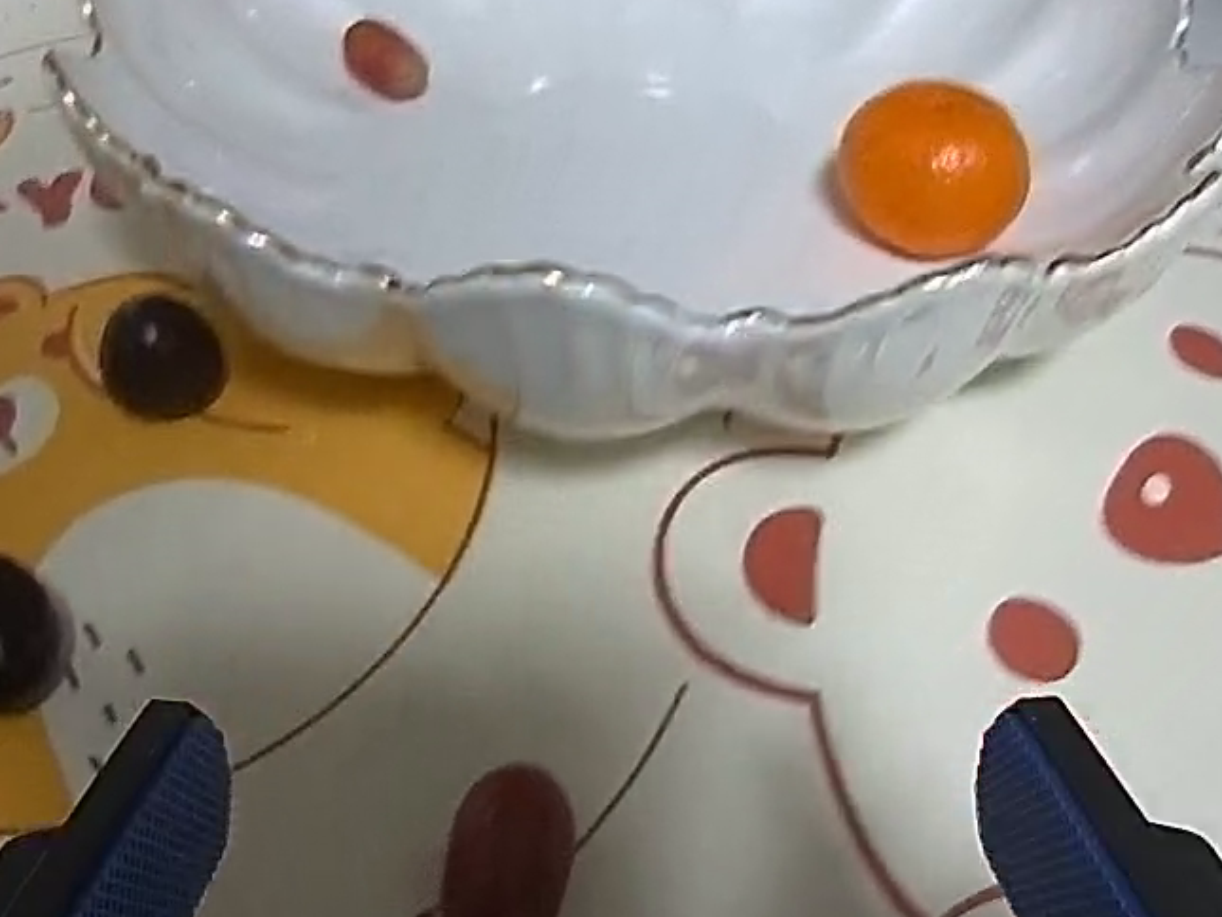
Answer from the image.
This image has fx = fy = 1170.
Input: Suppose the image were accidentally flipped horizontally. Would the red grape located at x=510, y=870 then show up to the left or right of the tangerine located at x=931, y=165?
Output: right
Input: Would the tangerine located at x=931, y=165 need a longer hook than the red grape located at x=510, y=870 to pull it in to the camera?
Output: yes
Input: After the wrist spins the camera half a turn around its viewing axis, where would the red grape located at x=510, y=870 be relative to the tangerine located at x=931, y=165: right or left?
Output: right
